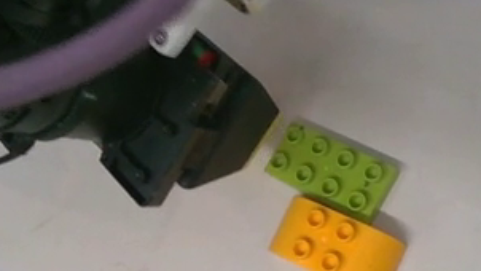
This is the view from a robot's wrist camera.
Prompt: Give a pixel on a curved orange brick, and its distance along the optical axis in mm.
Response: (x=338, y=247), 298 mm

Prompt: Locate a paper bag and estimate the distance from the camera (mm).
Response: No paper bag visible.

